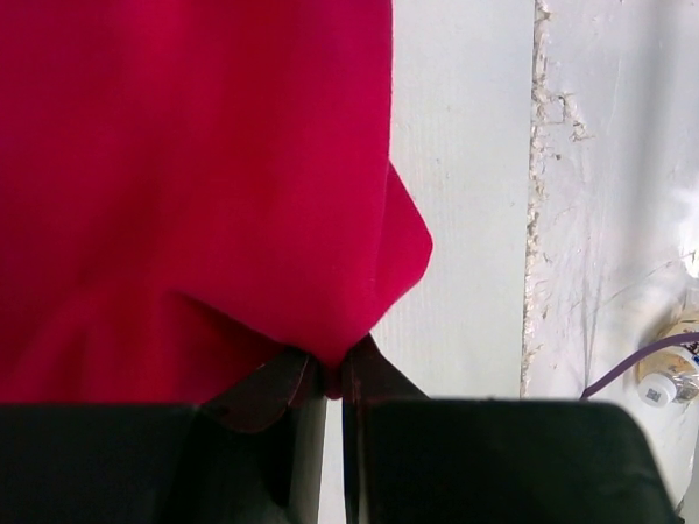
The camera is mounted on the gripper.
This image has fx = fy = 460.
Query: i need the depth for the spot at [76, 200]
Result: 12.5 cm.
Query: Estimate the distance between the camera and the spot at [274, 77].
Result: 13.5 cm.
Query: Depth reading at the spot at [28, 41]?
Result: 11.5 cm.
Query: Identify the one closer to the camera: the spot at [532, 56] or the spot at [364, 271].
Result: The spot at [364, 271].
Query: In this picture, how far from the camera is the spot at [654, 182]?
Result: 42.9 cm.
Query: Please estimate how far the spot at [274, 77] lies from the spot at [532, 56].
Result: 19.2 cm.
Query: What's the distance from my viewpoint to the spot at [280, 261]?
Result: 12.7 cm.
